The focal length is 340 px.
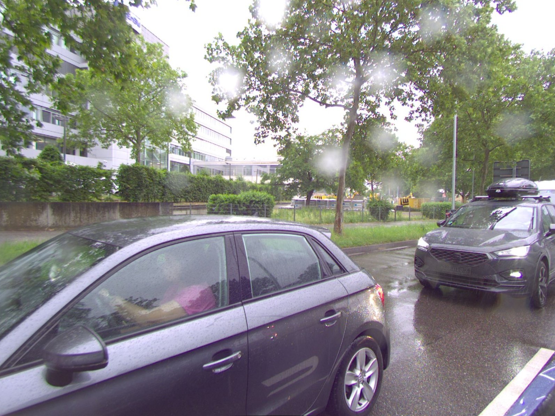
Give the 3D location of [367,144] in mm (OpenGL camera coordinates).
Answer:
(4032, 2745, -15447)

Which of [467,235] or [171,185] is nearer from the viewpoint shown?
[467,235]

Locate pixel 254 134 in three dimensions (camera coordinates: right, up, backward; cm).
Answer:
(-95, 292, -1419)

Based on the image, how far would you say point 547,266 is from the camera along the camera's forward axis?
539cm

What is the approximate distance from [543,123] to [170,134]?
25.5 m

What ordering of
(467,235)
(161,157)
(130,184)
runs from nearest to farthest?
1. (467,235)
2. (130,184)
3. (161,157)

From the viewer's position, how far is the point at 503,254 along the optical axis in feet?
16.7

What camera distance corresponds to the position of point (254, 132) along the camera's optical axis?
14117 millimetres

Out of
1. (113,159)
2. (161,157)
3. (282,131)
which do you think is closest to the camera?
(282,131)

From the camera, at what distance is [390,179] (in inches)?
2043

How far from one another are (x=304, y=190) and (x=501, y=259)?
34.0m

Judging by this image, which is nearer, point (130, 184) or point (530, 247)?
point (530, 247)

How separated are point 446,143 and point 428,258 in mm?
20258

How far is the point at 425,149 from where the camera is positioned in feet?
86.3

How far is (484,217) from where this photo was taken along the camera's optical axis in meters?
7.33

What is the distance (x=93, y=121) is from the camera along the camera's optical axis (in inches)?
1074

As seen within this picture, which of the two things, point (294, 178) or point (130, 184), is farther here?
point (294, 178)

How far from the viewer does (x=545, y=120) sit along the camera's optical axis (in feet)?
66.7

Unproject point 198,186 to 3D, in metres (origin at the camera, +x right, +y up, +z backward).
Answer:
(-5.57, 1.46, -24.29)

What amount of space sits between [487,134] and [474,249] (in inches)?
743

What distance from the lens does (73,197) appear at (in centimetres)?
1569

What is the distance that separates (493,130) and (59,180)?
25700mm

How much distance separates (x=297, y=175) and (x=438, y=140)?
12.6 metres
